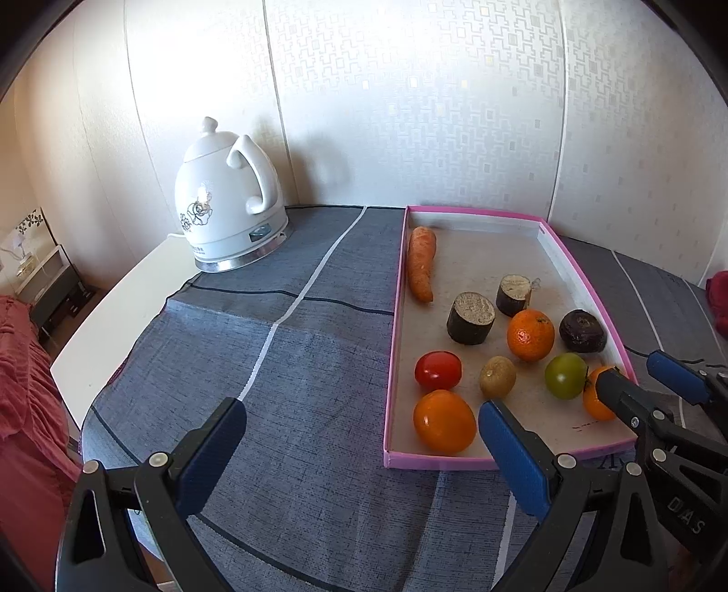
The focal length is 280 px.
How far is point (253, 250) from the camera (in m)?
0.326
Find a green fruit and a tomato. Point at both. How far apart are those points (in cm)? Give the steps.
Green fruit: at (564, 375), depth: about 14.7 cm
Tomato: at (438, 369), depth: about 16.9 cm
Offset across the image: about 8.6 cm
Depth offset = 16.9 - 14.7 = 2.2 cm
Straight-line distance = sqrt(offset across the image^2 + depth offset^2) = sqrt(8.6^2 + 2.2^2) = 8.9 cm
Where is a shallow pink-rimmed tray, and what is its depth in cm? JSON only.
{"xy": [481, 245], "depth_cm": 30.3}
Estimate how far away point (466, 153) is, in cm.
29.7
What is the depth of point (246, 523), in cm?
12.4
